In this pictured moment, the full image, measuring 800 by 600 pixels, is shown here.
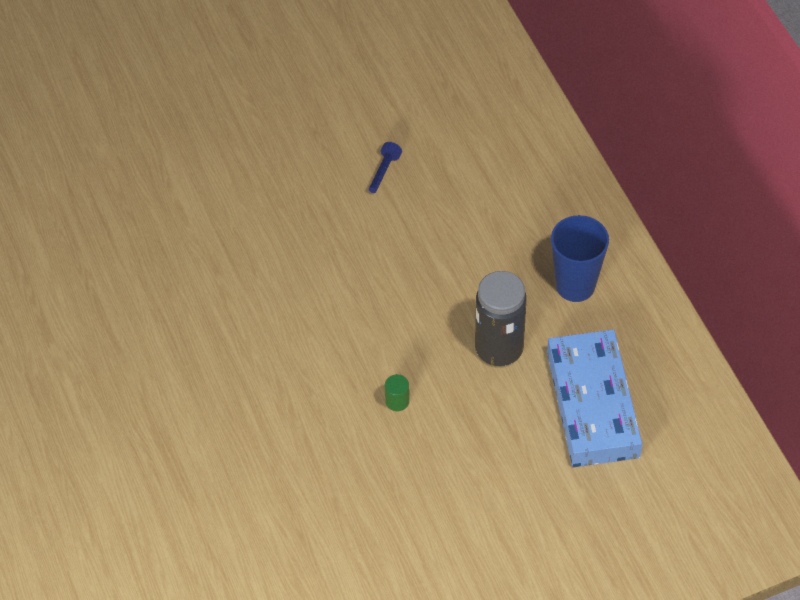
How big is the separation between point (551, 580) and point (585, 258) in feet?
1.52

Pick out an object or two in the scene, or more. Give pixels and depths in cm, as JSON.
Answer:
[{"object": "box", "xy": [594, 398], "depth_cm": 257.1}, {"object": "bolt", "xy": [389, 155], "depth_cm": 281.7}]

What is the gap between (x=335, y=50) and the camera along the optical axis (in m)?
2.95

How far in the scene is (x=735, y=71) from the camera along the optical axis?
2.95 metres

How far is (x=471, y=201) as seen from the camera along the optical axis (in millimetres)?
2795

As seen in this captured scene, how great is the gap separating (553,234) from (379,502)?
0.42m

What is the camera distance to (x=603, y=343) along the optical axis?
2617 mm

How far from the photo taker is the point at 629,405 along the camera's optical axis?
8.414 feet

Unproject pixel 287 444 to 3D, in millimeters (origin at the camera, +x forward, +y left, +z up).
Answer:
(2587, 145, -186)

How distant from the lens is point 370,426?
8.528 feet

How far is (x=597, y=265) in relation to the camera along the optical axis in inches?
103.33

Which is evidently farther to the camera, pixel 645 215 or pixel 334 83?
pixel 645 215

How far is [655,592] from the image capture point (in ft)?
8.08

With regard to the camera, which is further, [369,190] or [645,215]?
[645,215]

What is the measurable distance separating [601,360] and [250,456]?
46.9 cm

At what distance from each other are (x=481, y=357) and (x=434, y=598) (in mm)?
346

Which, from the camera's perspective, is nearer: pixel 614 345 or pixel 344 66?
pixel 614 345

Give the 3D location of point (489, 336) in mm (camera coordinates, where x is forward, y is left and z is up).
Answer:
(2585, -115, -47)
